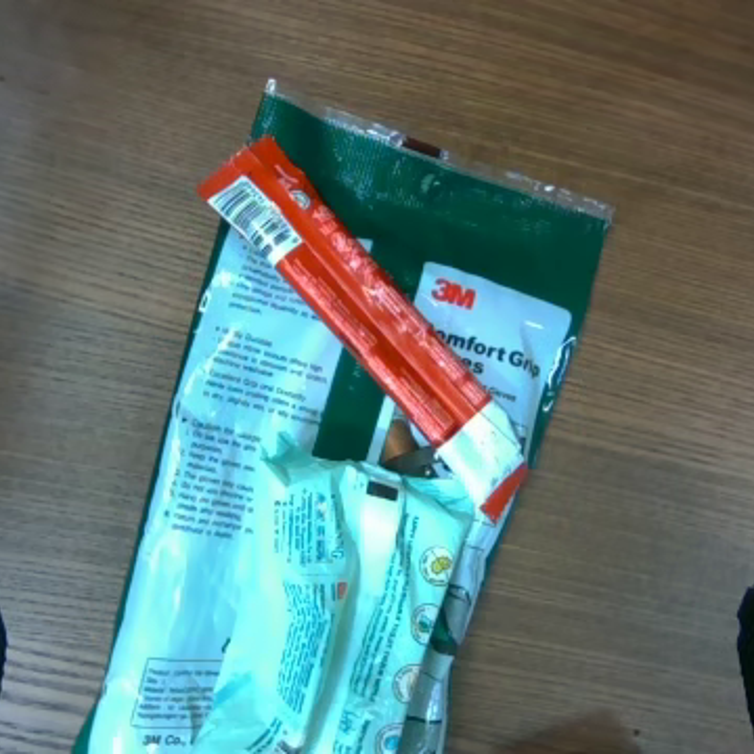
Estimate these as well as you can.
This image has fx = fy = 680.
I need to line up with the white instruction-printed pack located at 484,244. How far sideways?
(1) 3.7cm left
(2) 3.7cm right
(2)
What forward distance along the approach axis separates the fingertips from the white instruction-printed pack located at 484,244?
(1) 33.3cm
(2) 18.0cm
(3) 61.4cm
(4) 113.5cm
(2)
